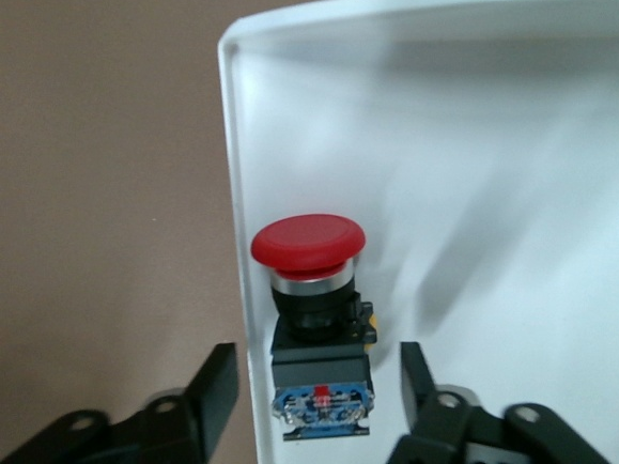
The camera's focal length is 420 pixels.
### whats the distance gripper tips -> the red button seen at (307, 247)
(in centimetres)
4.7

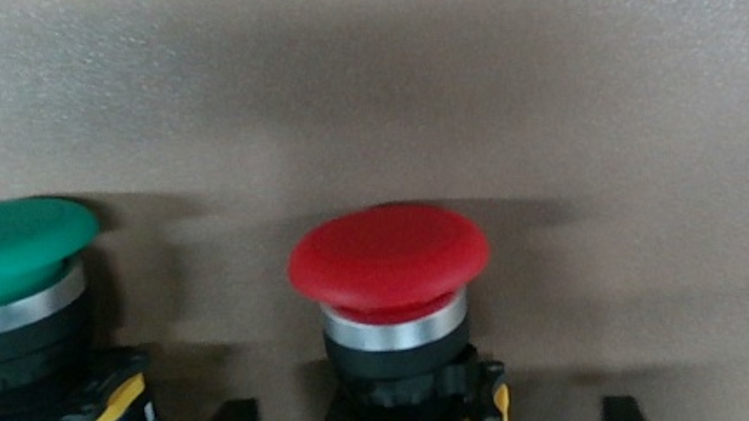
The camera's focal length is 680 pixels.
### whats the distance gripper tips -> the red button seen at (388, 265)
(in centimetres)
5.3

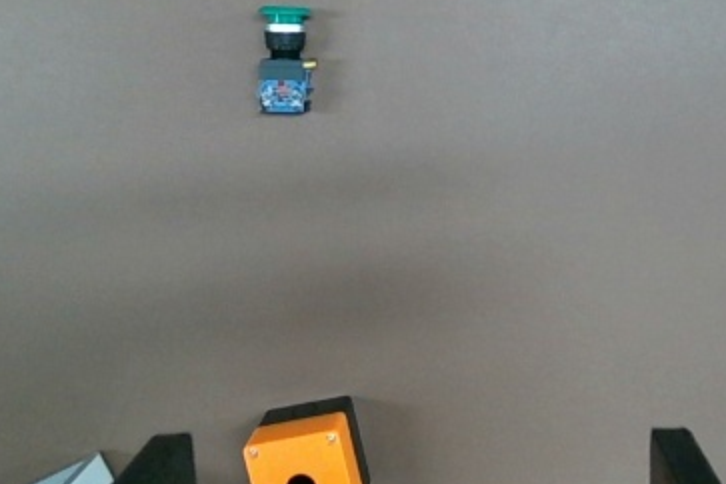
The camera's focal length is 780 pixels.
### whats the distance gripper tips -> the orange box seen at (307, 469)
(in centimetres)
44.8

